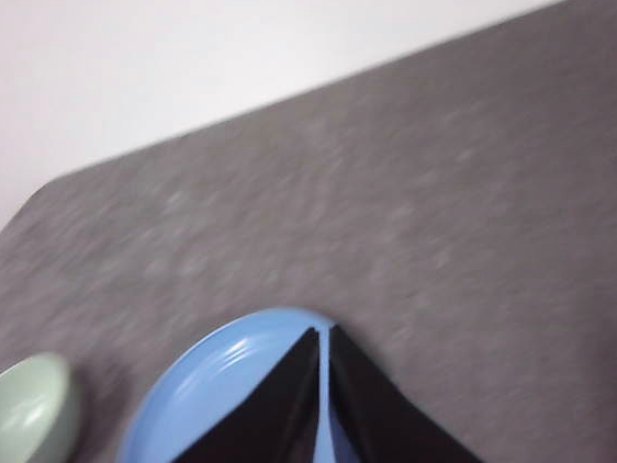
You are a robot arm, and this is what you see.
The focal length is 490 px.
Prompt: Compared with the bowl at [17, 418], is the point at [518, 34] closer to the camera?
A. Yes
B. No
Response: B.

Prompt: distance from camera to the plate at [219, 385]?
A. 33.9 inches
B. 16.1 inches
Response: B.

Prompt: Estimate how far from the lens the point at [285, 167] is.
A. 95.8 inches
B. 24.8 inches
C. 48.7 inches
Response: B.

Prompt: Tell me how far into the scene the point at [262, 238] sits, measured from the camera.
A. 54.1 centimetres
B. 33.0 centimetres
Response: A.

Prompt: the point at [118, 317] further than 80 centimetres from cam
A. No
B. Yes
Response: A.

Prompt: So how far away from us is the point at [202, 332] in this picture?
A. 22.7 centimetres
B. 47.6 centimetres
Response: B.

